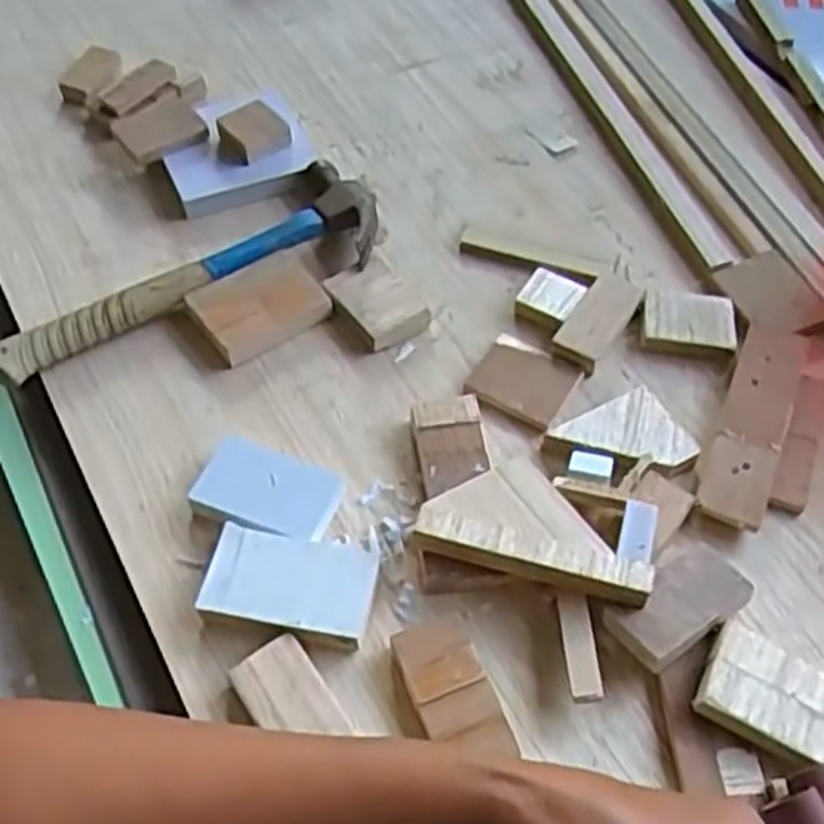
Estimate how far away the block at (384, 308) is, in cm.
64.5
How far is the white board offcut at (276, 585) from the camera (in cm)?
51.6
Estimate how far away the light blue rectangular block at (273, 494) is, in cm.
55.6
